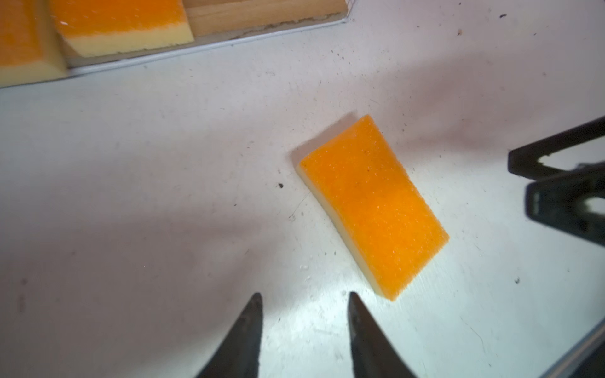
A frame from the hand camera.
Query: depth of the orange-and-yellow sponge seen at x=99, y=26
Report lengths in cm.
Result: 12.6 cm
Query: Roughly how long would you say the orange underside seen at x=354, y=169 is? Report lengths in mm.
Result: 115 mm
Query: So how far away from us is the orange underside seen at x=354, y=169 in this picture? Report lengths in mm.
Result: 164 mm
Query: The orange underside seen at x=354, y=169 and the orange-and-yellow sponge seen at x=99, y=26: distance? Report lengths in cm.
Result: 18.3 cm
